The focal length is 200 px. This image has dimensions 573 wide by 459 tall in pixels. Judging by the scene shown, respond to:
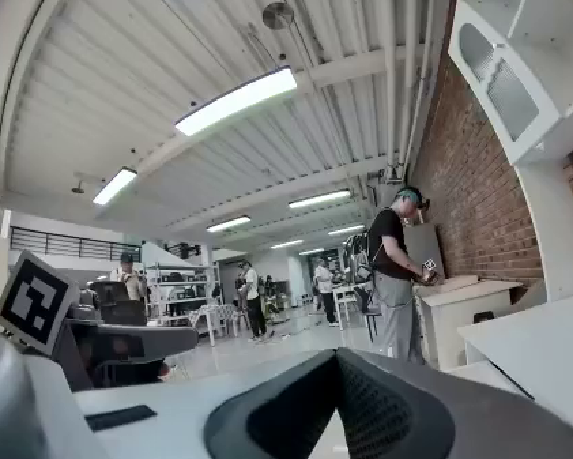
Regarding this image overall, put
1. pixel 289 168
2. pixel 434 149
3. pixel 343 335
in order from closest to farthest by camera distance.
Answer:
1. pixel 434 149
2. pixel 343 335
3. pixel 289 168

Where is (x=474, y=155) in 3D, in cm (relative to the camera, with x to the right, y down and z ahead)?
(133.3, -59.1, 107.6)

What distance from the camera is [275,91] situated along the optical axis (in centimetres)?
161.8

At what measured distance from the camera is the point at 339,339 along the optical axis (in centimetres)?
284.5

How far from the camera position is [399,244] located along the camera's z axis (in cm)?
126.4

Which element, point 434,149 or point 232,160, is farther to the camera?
point 232,160

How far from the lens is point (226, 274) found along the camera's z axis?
16.225 ft

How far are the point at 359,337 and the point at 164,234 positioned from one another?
16.391ft

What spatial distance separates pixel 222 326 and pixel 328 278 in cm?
299.8

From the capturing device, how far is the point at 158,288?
4.457m

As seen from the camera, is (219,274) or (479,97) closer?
(479,97)

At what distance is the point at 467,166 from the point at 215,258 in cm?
518.0

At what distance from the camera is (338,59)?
1.625 m

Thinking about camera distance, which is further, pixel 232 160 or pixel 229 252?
pixel 229 252

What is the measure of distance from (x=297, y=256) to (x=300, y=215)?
946 mm

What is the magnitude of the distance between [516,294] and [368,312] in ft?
6.594

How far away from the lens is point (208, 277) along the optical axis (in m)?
4.938

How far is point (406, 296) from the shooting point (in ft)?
3.907

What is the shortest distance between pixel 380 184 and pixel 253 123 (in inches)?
98.19

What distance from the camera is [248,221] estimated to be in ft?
15.822

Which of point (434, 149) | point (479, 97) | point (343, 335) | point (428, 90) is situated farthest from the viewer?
point (343, 335)

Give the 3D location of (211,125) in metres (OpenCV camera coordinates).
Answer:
(-0.809, -1.072, 2.078)

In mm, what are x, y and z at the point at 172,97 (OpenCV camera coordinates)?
(-1242, -1364, 1934)
